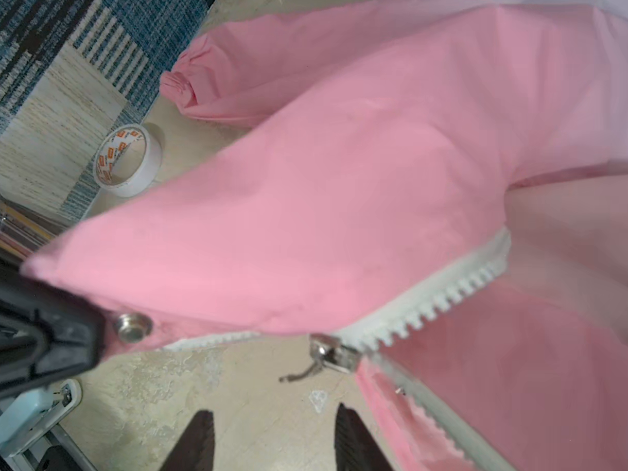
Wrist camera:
Checking: how far is the spot at 67,122 from the spot at 155,238 in mm? Digits only.
Answer: 485
What's nearer the camera in this picture, the spot at 178,89 or the spot at 377,451?
Answer: spot at 377,451
i need the depth for the spot at 245,404
Give it in mm. Digits only.
Answer: 314
What's the camera's distance to the spot at 67,122 in mm? Digits only.
Answer: 439
